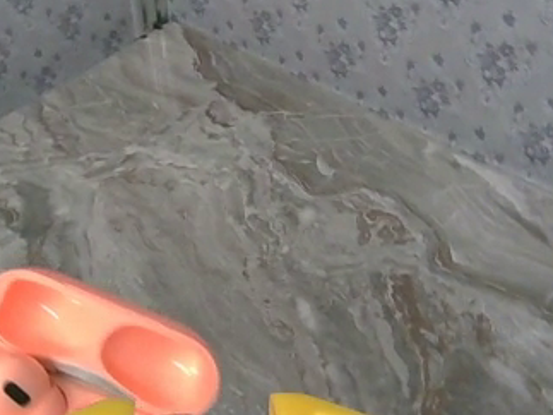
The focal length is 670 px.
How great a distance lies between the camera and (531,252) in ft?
2.00

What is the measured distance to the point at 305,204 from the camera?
2.134ft

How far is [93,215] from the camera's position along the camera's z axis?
0.64 m

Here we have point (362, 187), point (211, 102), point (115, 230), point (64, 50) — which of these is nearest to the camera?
point (115, 230)

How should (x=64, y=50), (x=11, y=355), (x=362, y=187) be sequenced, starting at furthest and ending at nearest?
(x=64, y=50) → (x=362, y=187) → (x=11, y=355)

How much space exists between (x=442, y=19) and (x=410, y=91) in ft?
0.31

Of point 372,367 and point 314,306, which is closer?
point 372,367

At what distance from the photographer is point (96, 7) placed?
87.1 cm

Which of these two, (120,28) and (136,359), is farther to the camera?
(120,28)

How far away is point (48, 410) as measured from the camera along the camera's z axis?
14.9 cm

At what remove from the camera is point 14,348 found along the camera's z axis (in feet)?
0.51

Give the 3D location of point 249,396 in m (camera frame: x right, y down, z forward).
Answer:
(-0.022, 0.141, 0.507)

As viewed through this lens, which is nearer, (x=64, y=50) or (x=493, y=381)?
(x=493, y=381)

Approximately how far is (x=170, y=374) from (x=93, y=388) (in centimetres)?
1.9

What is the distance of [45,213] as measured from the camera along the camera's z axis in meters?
0.64

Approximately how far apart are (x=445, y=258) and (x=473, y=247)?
0.093 feet

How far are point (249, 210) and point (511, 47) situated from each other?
28.0 centimetres

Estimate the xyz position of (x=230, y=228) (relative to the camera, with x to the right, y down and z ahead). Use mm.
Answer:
(-44, 20, 628)

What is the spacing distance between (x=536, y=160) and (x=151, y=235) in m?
0.38

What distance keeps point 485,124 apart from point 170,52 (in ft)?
1.29

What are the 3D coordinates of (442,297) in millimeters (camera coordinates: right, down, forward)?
(135, 74, 575)

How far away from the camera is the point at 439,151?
706mm

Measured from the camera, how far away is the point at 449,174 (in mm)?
681
